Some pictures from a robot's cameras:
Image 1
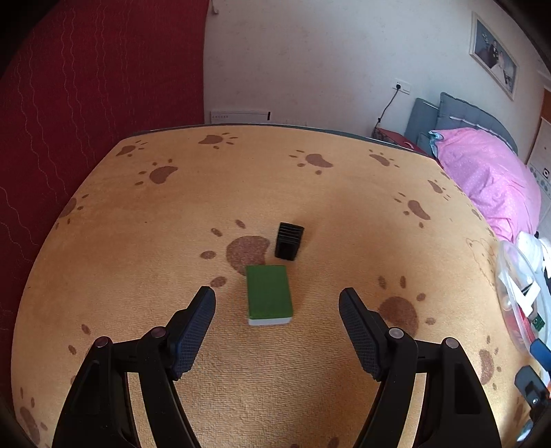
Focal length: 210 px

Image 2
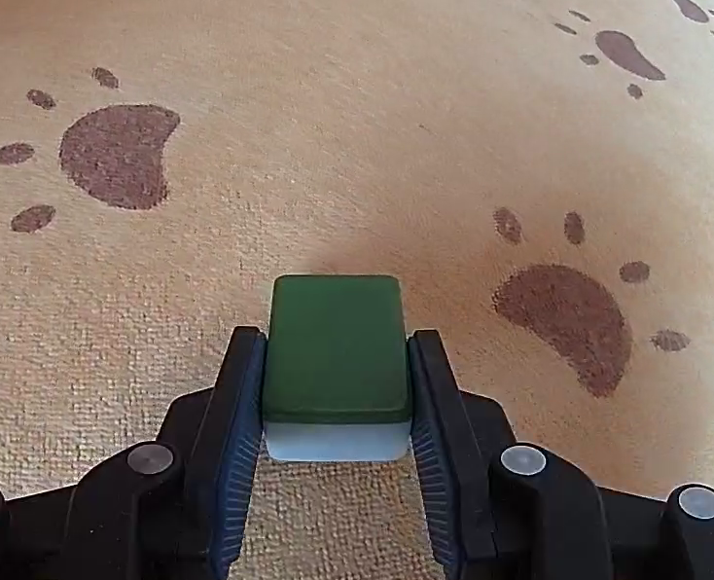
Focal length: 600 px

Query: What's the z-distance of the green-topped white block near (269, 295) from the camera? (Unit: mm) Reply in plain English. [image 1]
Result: Close to 134 millimetres.
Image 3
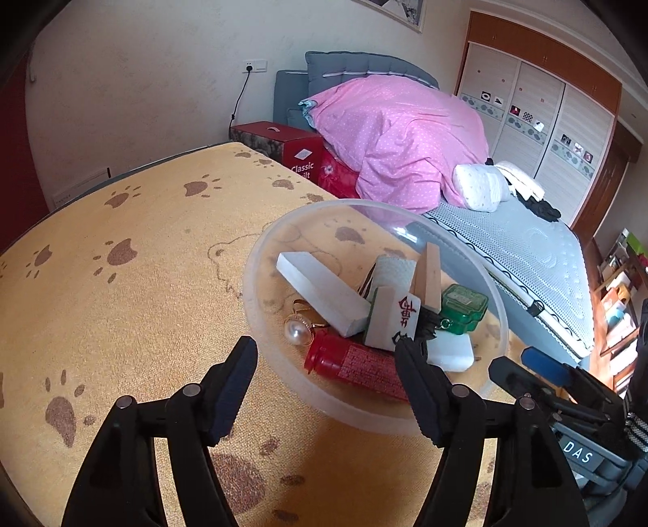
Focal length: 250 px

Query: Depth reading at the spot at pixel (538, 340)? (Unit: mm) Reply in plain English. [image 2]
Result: 161 millimetres.
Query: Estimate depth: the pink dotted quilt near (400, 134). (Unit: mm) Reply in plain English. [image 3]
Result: I'd say 913 millimetres.
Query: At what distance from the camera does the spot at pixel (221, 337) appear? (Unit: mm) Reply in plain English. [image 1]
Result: 128 millimetres or so.
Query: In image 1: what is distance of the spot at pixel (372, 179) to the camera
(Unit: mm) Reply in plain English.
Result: It's 288 millimetres away.
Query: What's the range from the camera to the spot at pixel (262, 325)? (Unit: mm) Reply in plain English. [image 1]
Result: Approximately 136 millimetres.
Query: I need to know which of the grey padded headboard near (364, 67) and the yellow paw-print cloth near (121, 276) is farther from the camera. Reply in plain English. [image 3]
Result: The grey padded headboard lies farther out.
